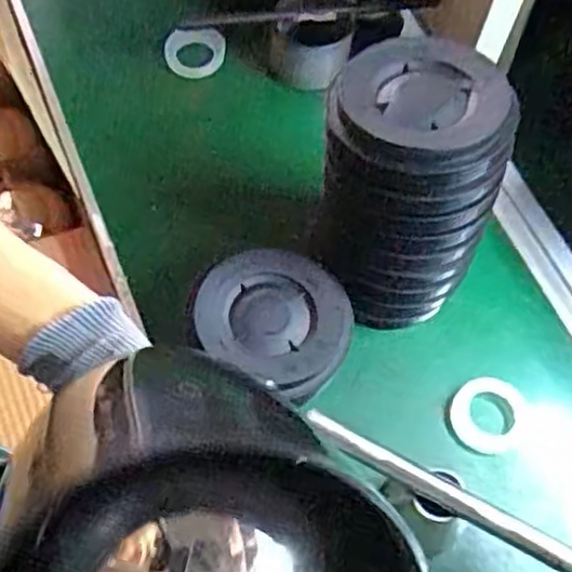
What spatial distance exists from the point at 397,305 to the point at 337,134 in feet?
0.495

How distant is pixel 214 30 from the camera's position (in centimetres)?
73.5

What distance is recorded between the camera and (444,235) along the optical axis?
52.8 centimetres

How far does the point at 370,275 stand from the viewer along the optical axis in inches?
22.51

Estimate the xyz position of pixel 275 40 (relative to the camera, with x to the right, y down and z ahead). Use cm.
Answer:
(-1.2, -22.5, 72.6)

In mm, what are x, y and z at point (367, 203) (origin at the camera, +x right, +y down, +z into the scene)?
(54, -55, 529)

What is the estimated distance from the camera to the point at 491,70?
1.693 feet

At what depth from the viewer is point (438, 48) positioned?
53.8 cm

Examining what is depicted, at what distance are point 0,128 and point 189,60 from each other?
21.6 cm

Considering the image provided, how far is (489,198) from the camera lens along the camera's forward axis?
53.2 centimetres

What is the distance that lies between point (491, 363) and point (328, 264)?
15.4 centimetres

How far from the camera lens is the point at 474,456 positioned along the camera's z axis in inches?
22.73

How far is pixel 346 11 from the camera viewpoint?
0.711 meters

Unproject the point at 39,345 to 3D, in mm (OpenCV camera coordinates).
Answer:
(-130, 32, 389)

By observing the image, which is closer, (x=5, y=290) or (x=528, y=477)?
(x=5, y=290)

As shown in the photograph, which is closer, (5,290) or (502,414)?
(5,290)

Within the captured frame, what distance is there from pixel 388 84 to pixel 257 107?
260 millimetres

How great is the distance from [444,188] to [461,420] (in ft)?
0.632

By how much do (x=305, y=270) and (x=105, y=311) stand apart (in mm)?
202

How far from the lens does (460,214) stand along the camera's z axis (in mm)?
520
